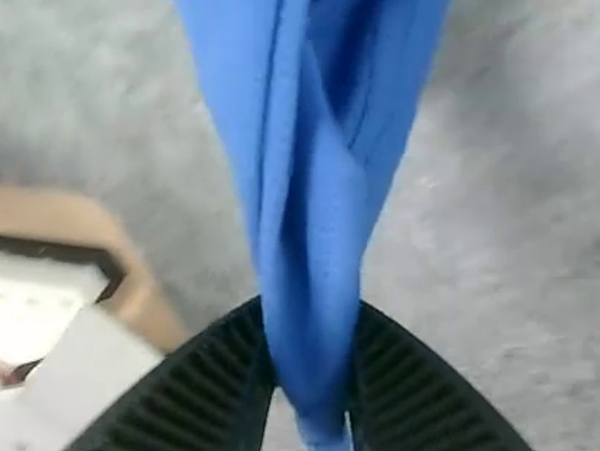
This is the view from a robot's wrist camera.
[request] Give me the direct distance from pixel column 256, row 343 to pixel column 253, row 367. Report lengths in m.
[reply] 0.007 m
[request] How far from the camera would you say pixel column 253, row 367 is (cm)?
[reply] 11.2 cm
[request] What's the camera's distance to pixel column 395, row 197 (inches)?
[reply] 8.2 in
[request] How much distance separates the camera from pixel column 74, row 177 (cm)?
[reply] 22.1 cm
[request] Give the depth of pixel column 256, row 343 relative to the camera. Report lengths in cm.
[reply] 11.7 cm
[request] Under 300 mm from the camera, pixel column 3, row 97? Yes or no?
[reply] yes
